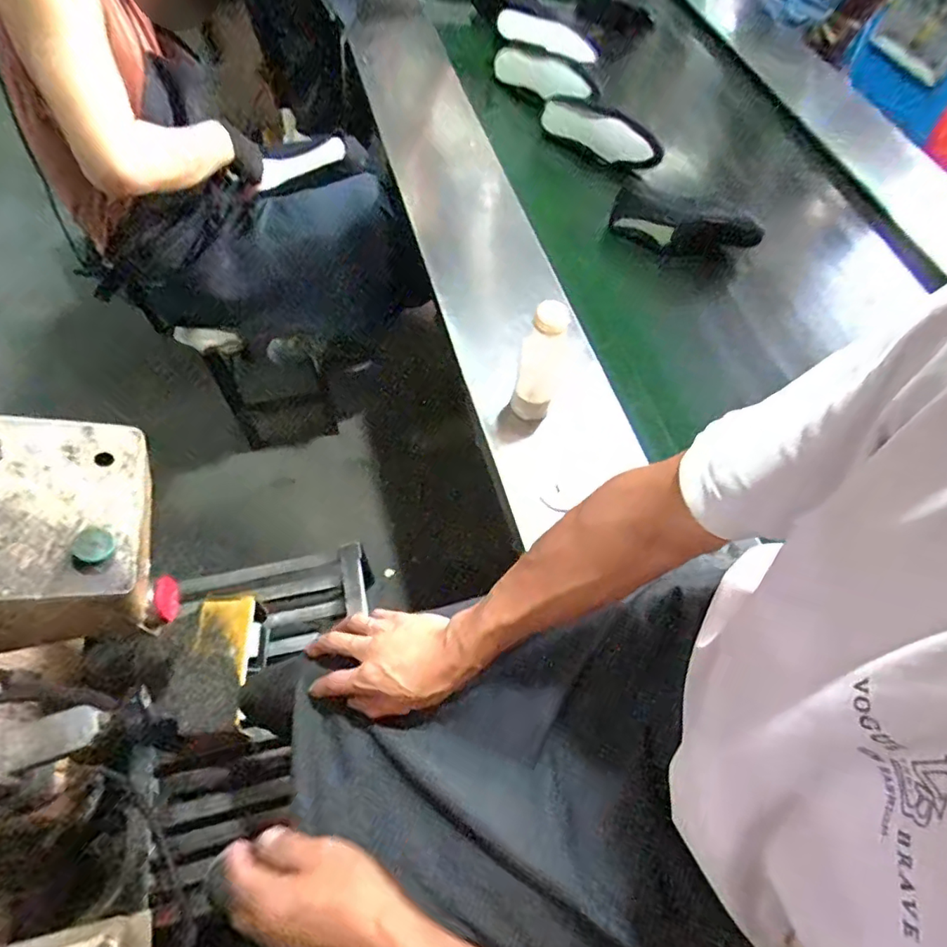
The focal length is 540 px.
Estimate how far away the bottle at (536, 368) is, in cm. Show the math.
Edge pixels: (554, 299), (529, 422)
True span ≈ 17.4 cm
Span in the image = sqrt((554 - 529)^2 + (422 - 299)^2) = 126 px
Depth = focal length * true span / span in the image = 540 * 17.4 / 126 = 74.6 cm
